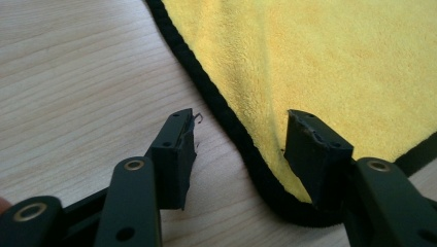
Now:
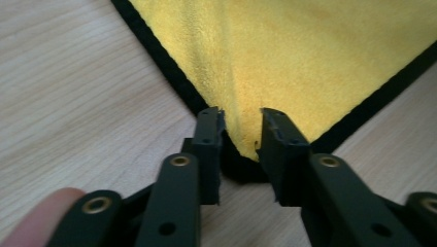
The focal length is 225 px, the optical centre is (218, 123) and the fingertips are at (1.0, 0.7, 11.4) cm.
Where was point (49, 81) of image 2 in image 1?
[69, 100]
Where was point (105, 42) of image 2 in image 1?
[131, 65]
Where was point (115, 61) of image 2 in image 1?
[138, 85]
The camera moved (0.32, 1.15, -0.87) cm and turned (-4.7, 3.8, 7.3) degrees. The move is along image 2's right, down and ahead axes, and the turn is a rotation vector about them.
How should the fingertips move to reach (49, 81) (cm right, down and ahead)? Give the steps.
In image 1: (69, 100)
Lens distortion: small
With the camera's turn undone = (69, 100) rotated by (4.7, -3.8, -7.3) degrees = (42, 101)
Shift in y = 101 - 81 = 20 px
Pixels from centre = 101 - 123 = -22 px
Depth = (focal length × move down - pixels from centre × move ahead) / shift = (225 × 1.15 - (-22) × (-0.87)) / 20 = (258.75 - 19.14) / 20 = 239.61 / 20 = 12.0 cm
Right of the camera = (x - centre x) × depth / focal length = (49 - 218) × 12.0 / 225 = -9.0 cm
Down from the camera = (y - centre y) × depth / focal length = (81 - 123) × 12.0 / 225 = -2.2 cm
Offset = (right, down, depth) - fingertips = (-9.0, -2.2, 12.0) - (1.0, 0.7, 11.4) = (-10.0, -2.9, 0.6) cm
Between the fingers? no
